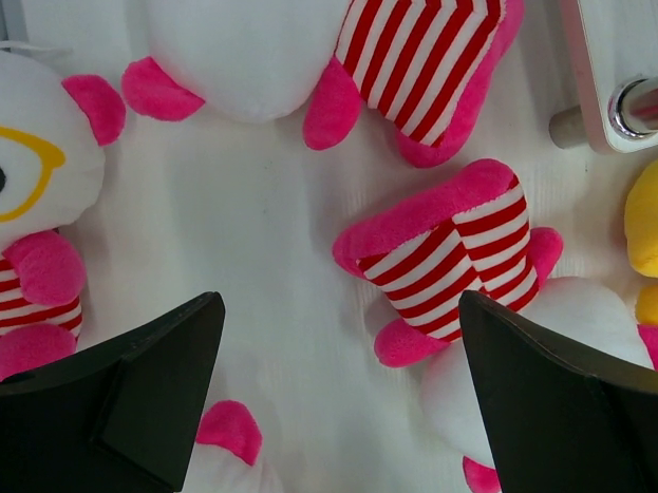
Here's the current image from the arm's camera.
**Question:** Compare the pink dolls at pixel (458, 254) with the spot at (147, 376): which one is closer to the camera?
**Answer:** The spot at (147, 376).

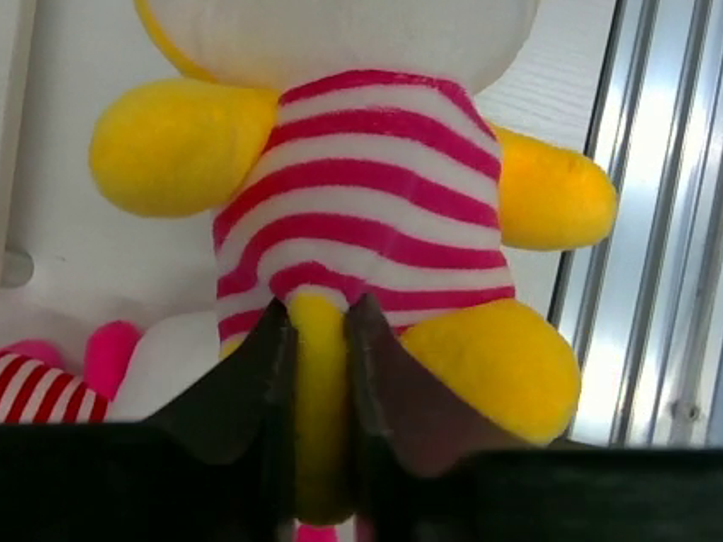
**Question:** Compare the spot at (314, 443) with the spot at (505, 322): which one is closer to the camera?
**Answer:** The spot at (314, 443).

